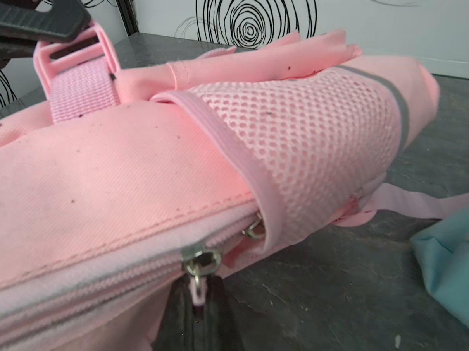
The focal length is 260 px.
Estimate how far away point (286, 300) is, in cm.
22.3
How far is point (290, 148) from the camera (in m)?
0.084
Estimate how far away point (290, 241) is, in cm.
8.7
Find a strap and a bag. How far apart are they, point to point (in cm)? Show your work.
Strap: at (76, 68), depth ≈ 11.4 cm
Bag: at (12, 253), depth ≈ 7.2 cm
Difference in the image plane ≈ 5.9 cm
Depth difference = 11.4 - 7.2 = 4.2 cm
Total distance = sqrt(difference in the image plane^2 + depth difference^2) = sqrt(5.9^2 + 4.2^2) = 7.2 cm
